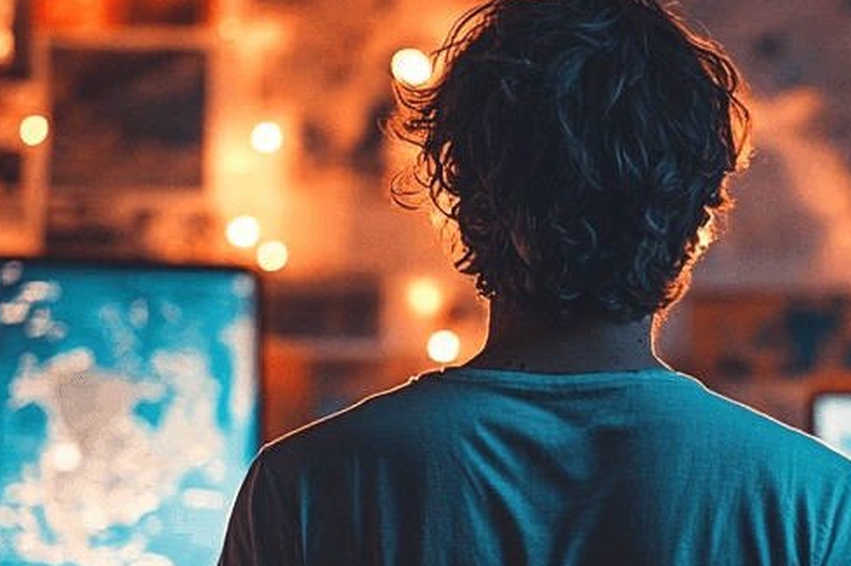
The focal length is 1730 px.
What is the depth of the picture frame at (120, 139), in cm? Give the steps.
Endpoints: (130, 47), (130, 257)
Real size ≈ 31.2 cm
Size in pixels = 257 − 47 = 210 px
Depth = focal length × real size / size in pixels = 1730 × 31.2 / 210 = 257.0 cm
